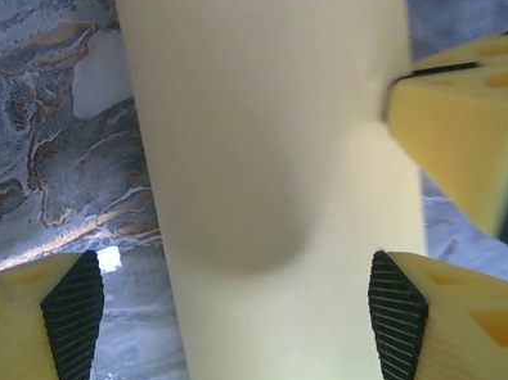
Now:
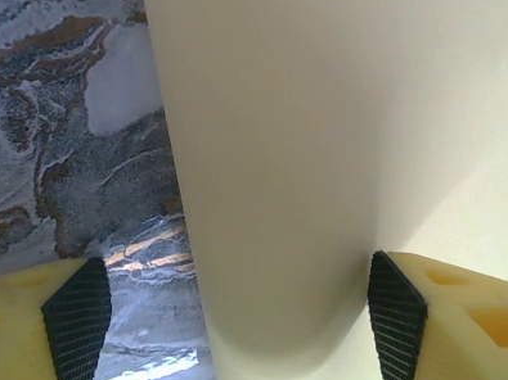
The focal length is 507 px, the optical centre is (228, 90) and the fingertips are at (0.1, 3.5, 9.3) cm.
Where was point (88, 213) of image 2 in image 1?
[69, 186]
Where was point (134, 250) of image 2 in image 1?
[104, 220]
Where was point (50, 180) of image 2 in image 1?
[41, 156]
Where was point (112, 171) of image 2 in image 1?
[90, 149]
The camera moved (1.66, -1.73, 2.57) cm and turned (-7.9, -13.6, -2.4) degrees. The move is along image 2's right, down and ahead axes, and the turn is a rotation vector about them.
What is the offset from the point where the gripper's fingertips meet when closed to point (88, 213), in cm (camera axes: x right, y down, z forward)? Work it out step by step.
Same point in image 1: (69, 186)
Lens distortion: small
Corrected for the turn = (69, 186) rotated by (7.9, 13.6, 2.4) degrees = (194, 108)
Shift in x = 194 − 88 = 106 px
Pixels from centre = 194 − 228 = -34 px
Depth = (focal length × move right − pixels from centre × move ahead) / shift = (507 × 1.66 − (-34) × 2.57) / 106 = (841.62 − (-87.38)) / 106 = 929 / 106 = 8.8 cm
Right of the camera = (x − centre x) × depth / focal length = (88 − 228) × 8.8 / 507 = -2.4 cm
Down from the camera = (y − centre y) × depth / focal length = (213 − 90) × 8.8 / 507 = 2.1 cm
Offset = (right, down, depth) − fingertips = (-2.4, 2.1, 8.8) − (0.1, 3.5, 9.3) = (-2.5, -1.4, -0.5) cm
Between the fingers? maybe
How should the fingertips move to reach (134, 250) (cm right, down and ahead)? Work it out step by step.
Same point in image 1: (104, 220)
Lens distortion: small
Corrected for the turn = (104, 220) rotated by (7.9, 13.6, 2.4) degrees = (225, 142)
Shift in y = 142 − 250 = -108 px
Pixels from centre = 142 − 90 = 52 px
Depth = (focal length × move down − pixels from centre × move ahead) / shift = (507 × (-1.73) − 52 × 2.57) / (-108) = (-877.11 − 133.64) / (-108) = -1010.75 / (-108) = 9.4 cm
Right of the camera = (x − centre x) × depth / focal length = (134 − 228) × 9.4 / 507 = -1.7 cm
Down from the camera = (y − centre y) × depth / focal length = (250 − 90) × 9.4 / 507 = 3.0 cm
Offset = (right, down, depth) − fingertips = (-1.7, 3.0, 9.4) − (0.1, 3.5, 9.3) = (-1.8, -0.5, 0.1) cm
Between the fingers? yes
